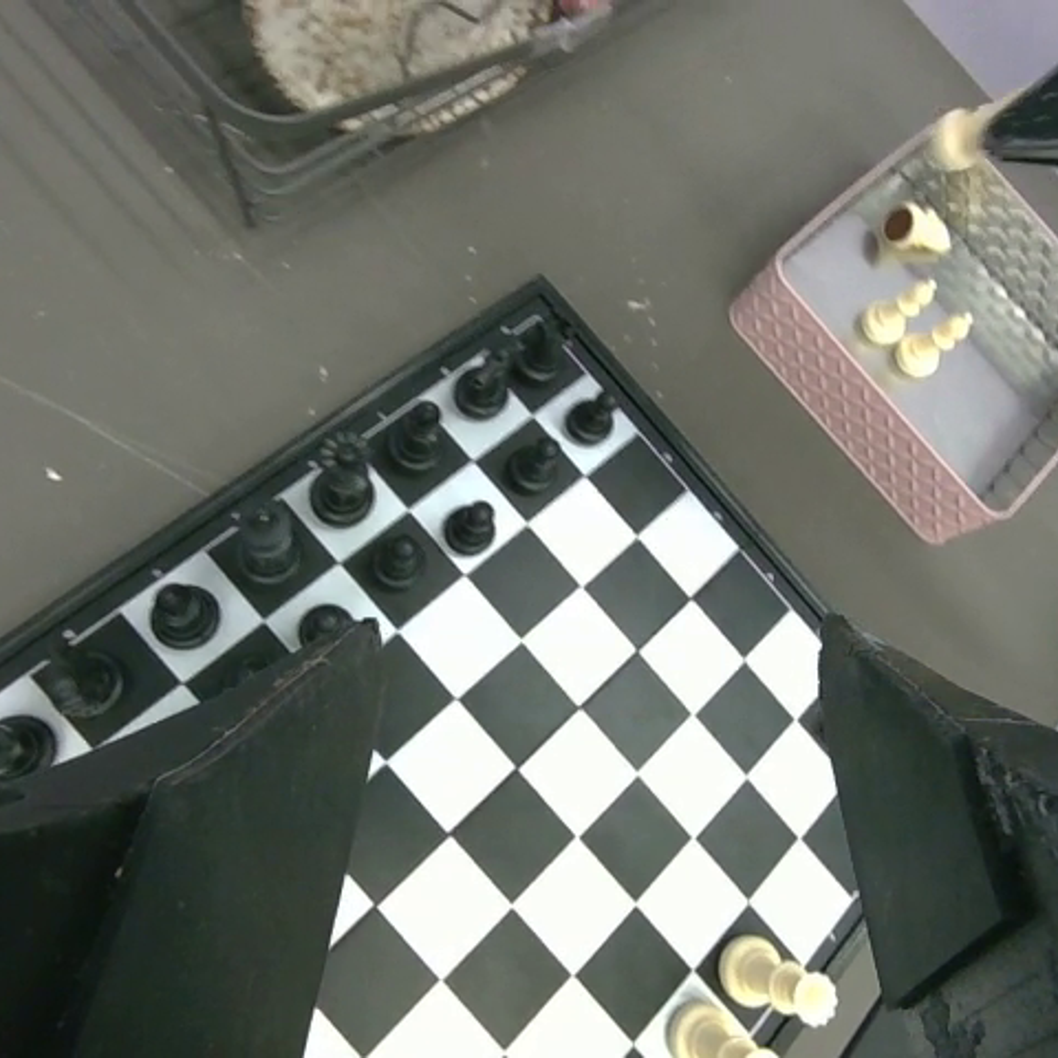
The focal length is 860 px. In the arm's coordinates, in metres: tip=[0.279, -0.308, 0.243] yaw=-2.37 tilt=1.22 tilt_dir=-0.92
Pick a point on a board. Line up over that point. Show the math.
Board: pixel (602, 803)
Where the gripper would land: (439, 744)
Offset right in the image ≈ 0.067 m
Offset up in the image ≈ -0.020 m
Image right, in the arm's axes = (cos(yaw), sin(yaw)) = (cos(-2.37), sin(-2.37)) = (-0.717, -0.697)
Image up, in the arm's axes = (-sin(yaw), cos(yaw)) = (0.697, -0.717)
Move = offset right × image right + offset up × image up = 0.067 × (-0.717, -0.697) + (-0.020) × (0.697, -0.717) = (-0.062, -0.032) m
Goal = tip + move = (0.279, -0.308) + (-0.062, -0.032) = (0.217, -0.340) m
Distance to move = √((-0.062)² + (-0.032)²) = 0.070 m
Already lined up (within 0.02 m)? 0.070 ≥ 0.02, so no
